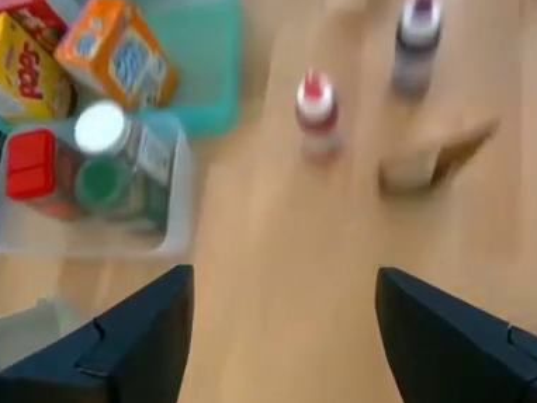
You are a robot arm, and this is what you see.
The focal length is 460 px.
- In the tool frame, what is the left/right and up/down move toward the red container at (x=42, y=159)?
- Left: 0.191 metres; down: 0.044 metres
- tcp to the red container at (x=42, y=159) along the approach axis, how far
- 0.302 metres
